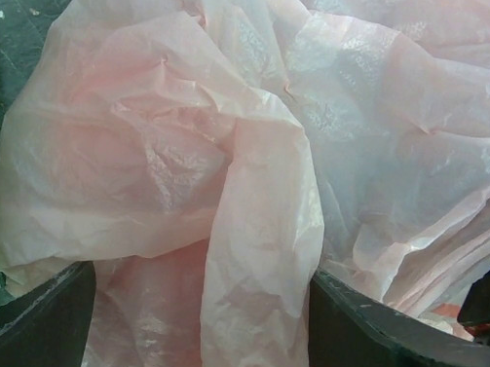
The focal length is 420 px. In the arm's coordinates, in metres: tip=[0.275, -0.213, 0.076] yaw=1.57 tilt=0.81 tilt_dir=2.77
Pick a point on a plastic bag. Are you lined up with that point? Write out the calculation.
Plastic bag: pixel (239, 114)
Where the gripper would land if lowered straight down: (193, 270)
Gap right in the image: about 0.013 m
Gap up in the image: about 0.053 m
Image right, in the arm's axes = (cos(yaw), sin(yaw)) = (cos(1.57), sin(1.57)) = (0.001, 1.000)
Image up, in the arm's axes = (-sin(yaw), cos(yaw)) = (-1.000, 0.001)
Move = gap right * image right + gap up * image up = 0.013 * (0.001, 1.000) + 0.053 * (-1.000, 0.001) = (-0.053, 0.013) m
Goal = tip + move = (0.275, -0.213) + (-0.053, 0.013) = (0.222, -0.200) m
Length of the move = sqrt((-0.053)^2 + 0.013^2) = 0.055 m
Lined up (within 0.02 m)? 0.055 >= 0.02, so no
